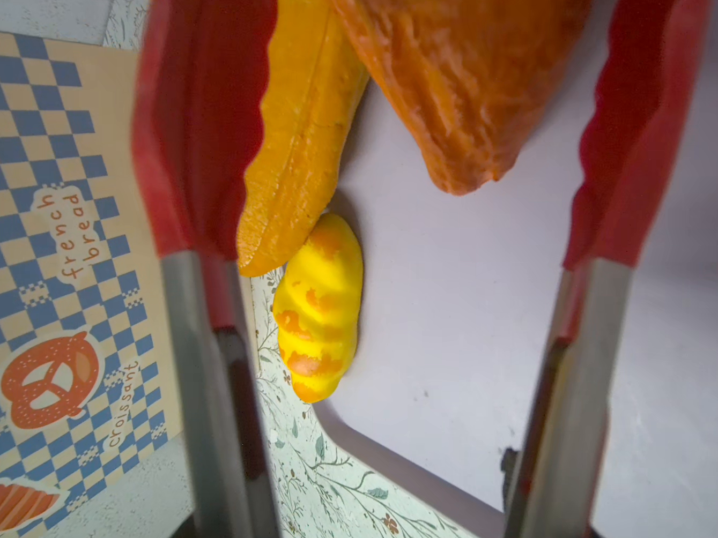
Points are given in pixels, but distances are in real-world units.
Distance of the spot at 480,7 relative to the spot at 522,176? I'd say 0.06 m.
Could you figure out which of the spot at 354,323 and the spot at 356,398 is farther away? The spot at 356,398, it's more distant.
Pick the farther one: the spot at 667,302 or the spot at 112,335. I think the spot at 112,335.
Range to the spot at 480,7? Maybe 0.08 m.
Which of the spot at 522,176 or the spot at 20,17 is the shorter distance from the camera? The spot at 522,176 is closest.
